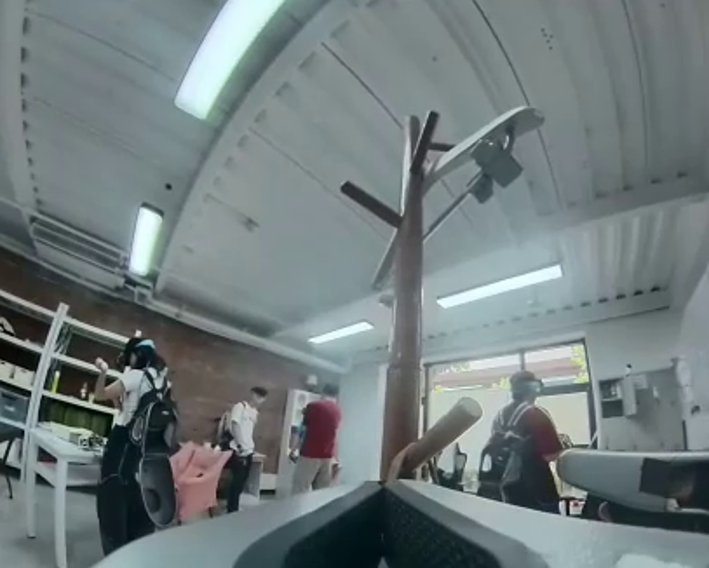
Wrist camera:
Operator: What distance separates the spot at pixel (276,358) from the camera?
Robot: The camera is 14.7 feet from the spot at pixel (276,358).
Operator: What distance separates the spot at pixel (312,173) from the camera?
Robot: The camera is 6.4 feet from the spot at pixel (312,173).
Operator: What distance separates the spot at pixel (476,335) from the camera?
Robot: The camera is 11.9 feet from the spot at pixel (476,335).
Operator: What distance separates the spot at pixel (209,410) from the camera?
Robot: The camera is 11.1 feet from the spot at pixel (209,410).
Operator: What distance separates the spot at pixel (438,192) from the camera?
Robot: The camera is 6.4 feet from the spot at pixel (438,192).
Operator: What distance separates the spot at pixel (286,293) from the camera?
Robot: The camera is 11.4 feet from the spot at pixel (286,293).
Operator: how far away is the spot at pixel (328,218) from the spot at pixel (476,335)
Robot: They're about 9.0 feet apart.
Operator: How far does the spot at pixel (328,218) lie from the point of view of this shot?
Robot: That's 7.6 feet.
